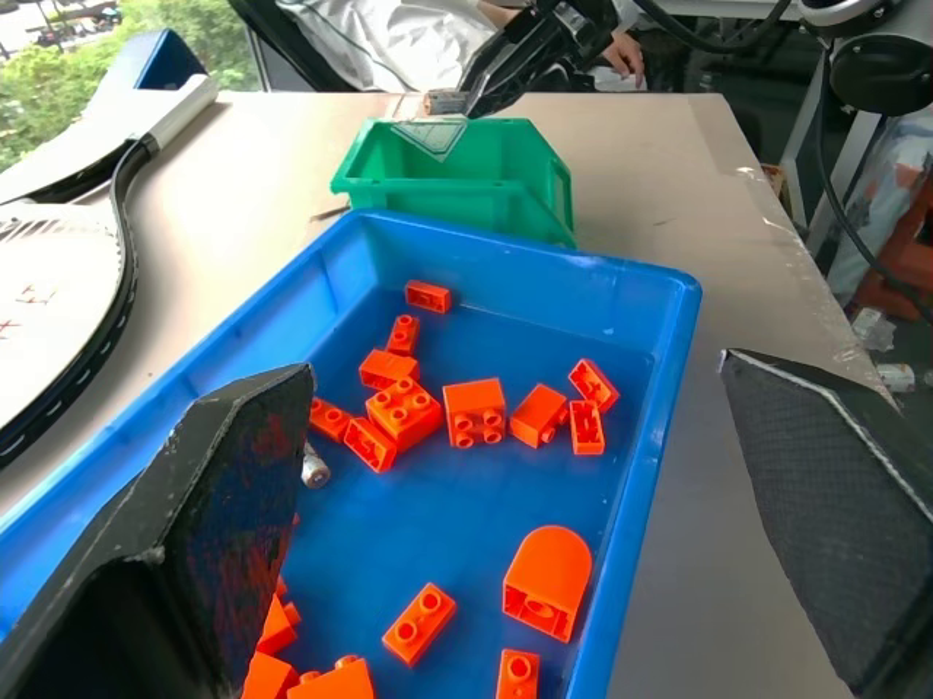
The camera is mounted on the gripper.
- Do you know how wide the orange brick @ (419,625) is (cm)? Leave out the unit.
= 1.5
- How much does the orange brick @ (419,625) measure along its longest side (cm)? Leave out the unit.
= 2.9
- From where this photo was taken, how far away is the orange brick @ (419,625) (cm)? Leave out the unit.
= 22.5
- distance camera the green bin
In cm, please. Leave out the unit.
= 44.6
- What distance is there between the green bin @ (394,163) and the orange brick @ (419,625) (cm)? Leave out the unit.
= 34.2
